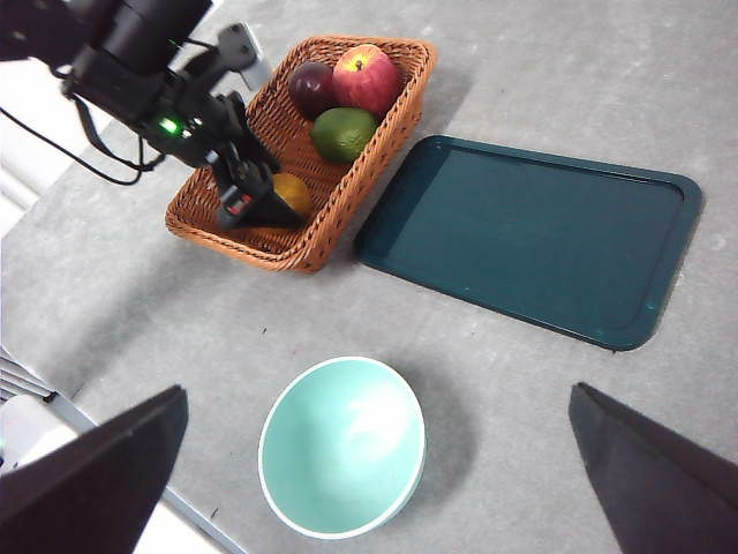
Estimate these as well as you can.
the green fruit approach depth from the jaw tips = 42.5 cm
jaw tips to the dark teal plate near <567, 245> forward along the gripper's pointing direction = 30.4 cm
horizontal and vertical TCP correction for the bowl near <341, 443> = left by 2.9 cm, then down by 19.7 cm
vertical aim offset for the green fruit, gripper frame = up by 1.8 cm
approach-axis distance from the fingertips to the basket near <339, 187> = 36.2 cm
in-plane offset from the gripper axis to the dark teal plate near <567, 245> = right by 15.5 cm, then down by 6.0 cm
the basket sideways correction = left by 3.5 cm
